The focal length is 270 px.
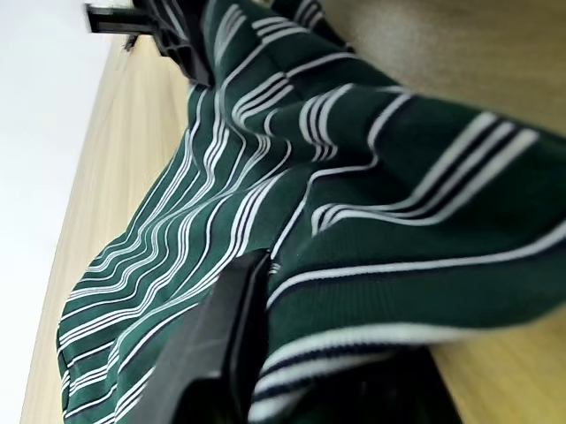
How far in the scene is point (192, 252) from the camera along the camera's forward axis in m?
0.150

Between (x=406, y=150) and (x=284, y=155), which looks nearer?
(x=406, y=150)

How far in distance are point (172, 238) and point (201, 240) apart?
37mm

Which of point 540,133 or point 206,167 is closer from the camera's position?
point 540,133

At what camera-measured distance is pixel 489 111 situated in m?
0.080

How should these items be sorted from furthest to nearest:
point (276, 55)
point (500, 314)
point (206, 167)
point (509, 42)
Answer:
point (206, 167) → point (276, 55) → point (509, 42) → point (500, 314)

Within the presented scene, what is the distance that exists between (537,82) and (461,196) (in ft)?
0.139

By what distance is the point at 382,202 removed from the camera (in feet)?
0.254

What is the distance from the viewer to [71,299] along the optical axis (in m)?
0.228

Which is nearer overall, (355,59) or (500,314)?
(500,314)

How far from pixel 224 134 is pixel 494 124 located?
12.9 cm

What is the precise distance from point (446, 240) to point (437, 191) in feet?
0.043

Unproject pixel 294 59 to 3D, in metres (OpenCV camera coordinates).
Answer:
(0.003, -0.065, 0.103)

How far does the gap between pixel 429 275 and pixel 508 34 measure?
81mm

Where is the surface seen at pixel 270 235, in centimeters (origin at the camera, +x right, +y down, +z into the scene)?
(-0.7, 0.3, 10.5)

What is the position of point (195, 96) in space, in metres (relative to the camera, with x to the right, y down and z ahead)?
(-0.066, -0.096, 0.194)

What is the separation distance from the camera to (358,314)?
6.2 cm

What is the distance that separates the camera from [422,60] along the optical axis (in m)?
0.100

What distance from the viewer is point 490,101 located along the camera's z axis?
8.0 centimetres

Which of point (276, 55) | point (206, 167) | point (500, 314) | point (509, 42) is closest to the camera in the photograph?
point (500, 314)

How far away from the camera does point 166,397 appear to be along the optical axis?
0.167 feet

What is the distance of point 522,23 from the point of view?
3.11 inches
